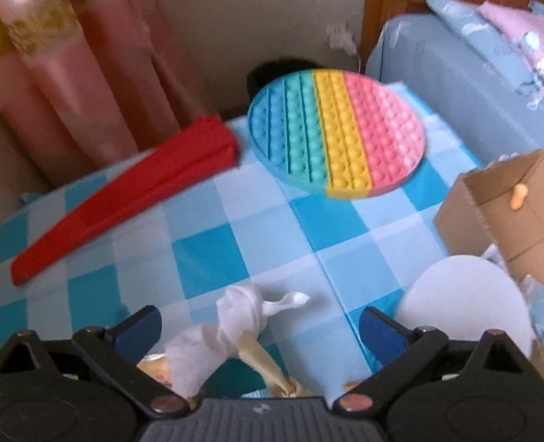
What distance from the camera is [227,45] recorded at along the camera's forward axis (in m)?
0.911

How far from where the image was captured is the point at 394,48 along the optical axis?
805 mm

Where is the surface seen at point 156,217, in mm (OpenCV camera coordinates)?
(-108, -4, 289)

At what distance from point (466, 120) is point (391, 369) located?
793 mm

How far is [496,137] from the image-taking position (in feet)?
1.926

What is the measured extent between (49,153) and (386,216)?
0.477 metres

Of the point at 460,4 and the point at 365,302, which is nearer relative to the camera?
the point at 365,302

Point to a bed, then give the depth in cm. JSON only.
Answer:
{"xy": [501, 96], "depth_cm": 57.3}

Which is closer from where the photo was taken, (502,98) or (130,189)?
(130,189)

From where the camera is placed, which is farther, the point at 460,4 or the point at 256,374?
the point at 460,4

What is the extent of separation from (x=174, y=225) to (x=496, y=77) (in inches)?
33.03

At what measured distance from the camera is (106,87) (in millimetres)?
334

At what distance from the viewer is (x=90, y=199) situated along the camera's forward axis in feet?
0.937

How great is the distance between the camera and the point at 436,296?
16.5cm

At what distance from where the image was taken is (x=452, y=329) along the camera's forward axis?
0.154 meters

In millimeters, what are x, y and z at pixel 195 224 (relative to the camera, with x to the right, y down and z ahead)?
(-69, 3, 283)

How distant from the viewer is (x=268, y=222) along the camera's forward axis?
0.281m

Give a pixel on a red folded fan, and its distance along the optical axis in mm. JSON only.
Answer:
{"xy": [127, 199], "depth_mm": 284}

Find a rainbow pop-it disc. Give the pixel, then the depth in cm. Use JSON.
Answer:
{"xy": [334, 134], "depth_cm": 32.0}

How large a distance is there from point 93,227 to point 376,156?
285 mm
